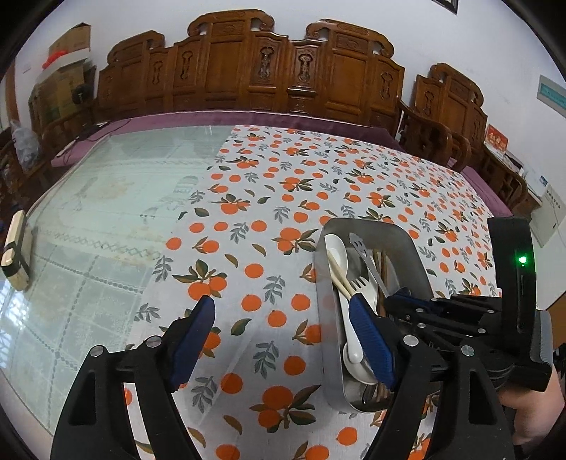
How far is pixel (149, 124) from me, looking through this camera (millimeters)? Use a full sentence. The range from the camera to pixel (149, 124) is 907 millimeters.
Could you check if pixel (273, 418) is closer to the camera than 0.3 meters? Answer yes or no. yes
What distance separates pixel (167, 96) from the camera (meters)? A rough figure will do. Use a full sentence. The camera sees pixel (167, 96) at a depth of 1.00 meters.
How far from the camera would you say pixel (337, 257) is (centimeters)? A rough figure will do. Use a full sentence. Pixel (337, 257) lies at roughly 25 centimeters from the camera.
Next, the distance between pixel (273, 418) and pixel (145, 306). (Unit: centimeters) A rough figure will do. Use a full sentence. distance from pixel (273, 418) to pixel (145, 306) is roughly 18 centimeters
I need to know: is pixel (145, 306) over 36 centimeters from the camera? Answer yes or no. no
